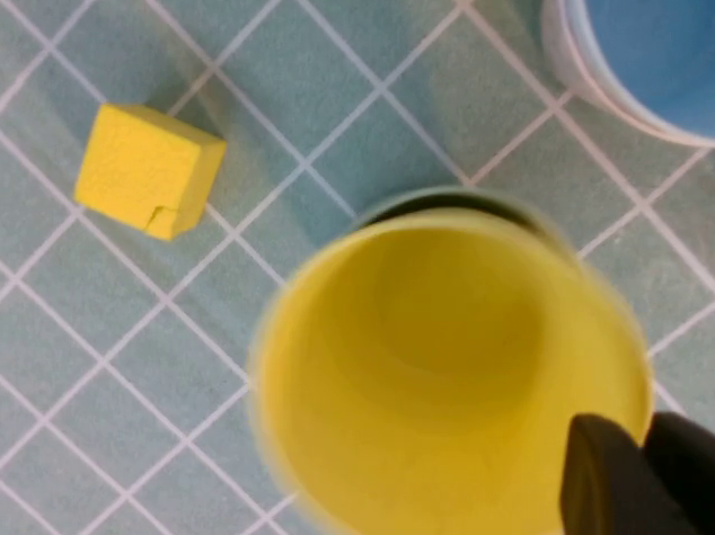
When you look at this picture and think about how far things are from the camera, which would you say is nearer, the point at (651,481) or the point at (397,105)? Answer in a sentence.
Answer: Of the point at (651,481) and the point at (397,105), the shallower in depth is the point at (651,481).
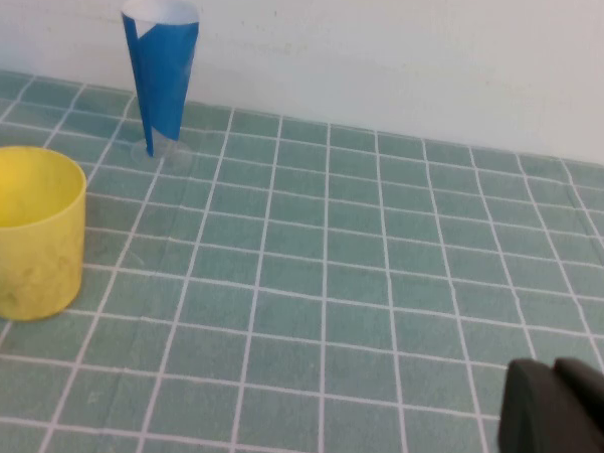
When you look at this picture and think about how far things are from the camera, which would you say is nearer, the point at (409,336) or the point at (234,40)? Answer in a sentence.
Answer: Of the point at (409,336) and the point at (234,40), the shallower in depth is the point at (409,336).
